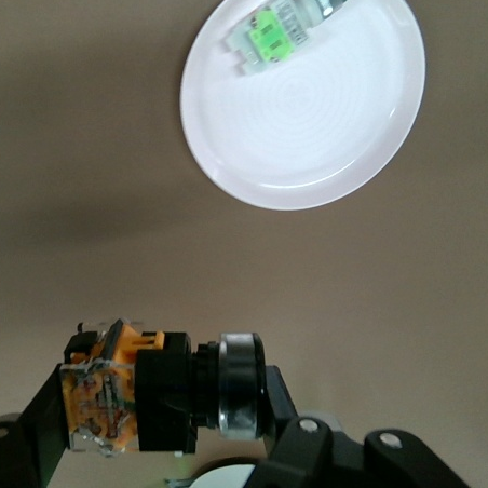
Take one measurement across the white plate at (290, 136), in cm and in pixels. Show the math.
True span ≈ 18.4 cm
Edge pixels: (181, 89), (422, 89)
Span in the image = 422 - 181 = 241 px
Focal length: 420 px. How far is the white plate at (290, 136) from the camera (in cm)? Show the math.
Distance = focal length · true span / span in the image = 420 · 18.4 / 241 = 32.1 cm
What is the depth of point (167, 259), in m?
0.407
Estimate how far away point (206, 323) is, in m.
0.448
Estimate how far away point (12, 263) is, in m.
0.403
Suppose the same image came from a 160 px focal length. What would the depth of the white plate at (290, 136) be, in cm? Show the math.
Distance = focal length · true span / span in the image = 160 · 18.4 / 241 = 12.2 cm
